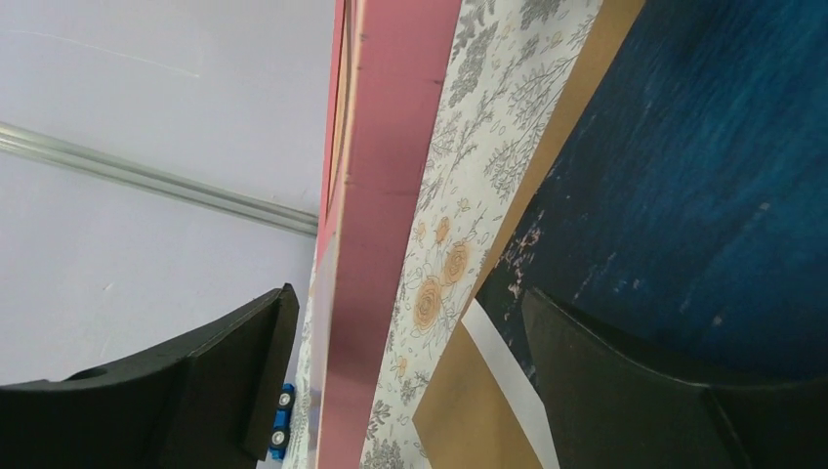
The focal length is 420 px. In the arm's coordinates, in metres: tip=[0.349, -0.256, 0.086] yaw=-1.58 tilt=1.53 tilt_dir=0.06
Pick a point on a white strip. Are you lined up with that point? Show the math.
White strip: at (516, 386)
Spot straight below the gripper: (409, 291)
Error right in the picture ≈ -0.031 m (measured in the arm's xy plane; from this camera angle, the point appears right of the landing spot)
Error up in the picture ≈ -0.015 m
Picture right, in the arm's axes = (cos(yaw), sin(yaw)) = (cos(-1.58), sin(-1.58)) = (-0.009, -1.000)
Picture up, in the arm's axes = (-sin(yaw), cos(yaw)) = (1.000, -0.009)
Move = error right * picture right + error up * picture up = -0.031 * (-0.009, -1.000) + (-0.015) * (1.000, -0.009) = (-0.015, 0.031) m
New position = tip + move = (0.349, -0.256) + (-0.015, 0.031) = (0.334, -0.225) m
Length of the move = sqrt((-0.015)^2 + 0.031^2) = 0.034 m
Lined up (within 0.02 m)? 0.034 >= 0.02, so no
